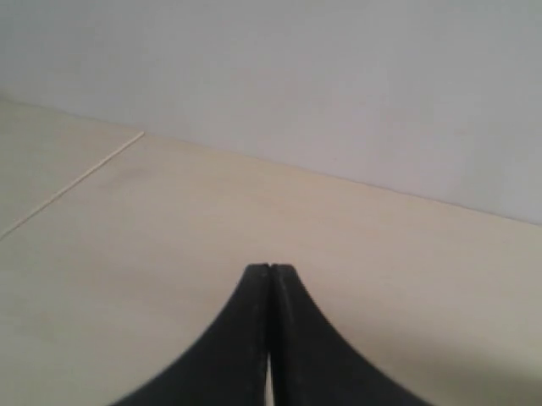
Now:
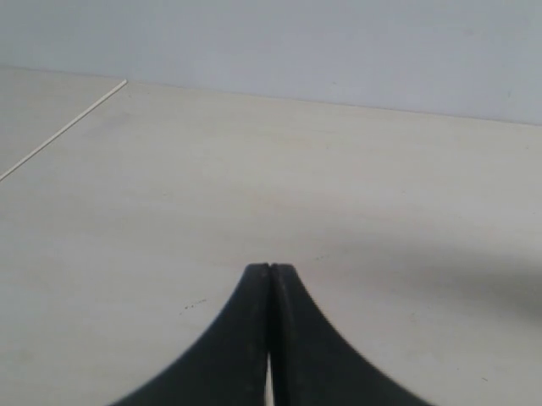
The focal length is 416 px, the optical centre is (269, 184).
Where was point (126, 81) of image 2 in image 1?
[142, 132]
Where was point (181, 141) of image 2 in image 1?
[187, 201]
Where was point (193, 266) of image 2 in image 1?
[186, 334]
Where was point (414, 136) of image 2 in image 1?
[401, 218]
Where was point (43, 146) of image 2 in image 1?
[60, 194]
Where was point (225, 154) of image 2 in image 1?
[226, 219]
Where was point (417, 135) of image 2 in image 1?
[404, 218]
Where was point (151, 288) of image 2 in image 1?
[145, 354]
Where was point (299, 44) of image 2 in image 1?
[305, 120]
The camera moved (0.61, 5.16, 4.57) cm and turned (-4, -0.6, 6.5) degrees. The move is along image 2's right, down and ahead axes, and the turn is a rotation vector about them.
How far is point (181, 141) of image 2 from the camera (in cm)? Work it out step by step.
Match in image 1: (187, 201)
Lens distortion: small
With the camera's turn undone = (187, 201) rotated by (4, 0.6, -6.5) degrees = (192, 181)
Parallax in y = 181 − 141 = 40 px
Pixels from centre = 181 − 184 = -3 px
Depth = (focal length × move down − pixels from centre × move ahead) / parallax = (416 × 5.16 − (-3) × 4.57) / 40 = (2146.56 − (-13.71)) / 40 = 2160.27 / 40 = 54.0 cm
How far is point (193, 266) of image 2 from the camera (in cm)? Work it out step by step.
Match in image 1: (186, 334)
Lens distortion: small
With the camera's turn undone = (186, 334) rotated by (4, 0.6, -6.5) degrees = (208, 310)
Parallax in y = 310 − 266 = 44 px
Pixels from centre = 310 − 184 = 126 px
Depth = (focal length × move down − pixels from centre × move ahead) / parallax = (416 × 5.16 − 126 × 4.57) / 44 = (2146.56 − 575.82) / 44 = 1570.74 / 44 = 35.7 cm
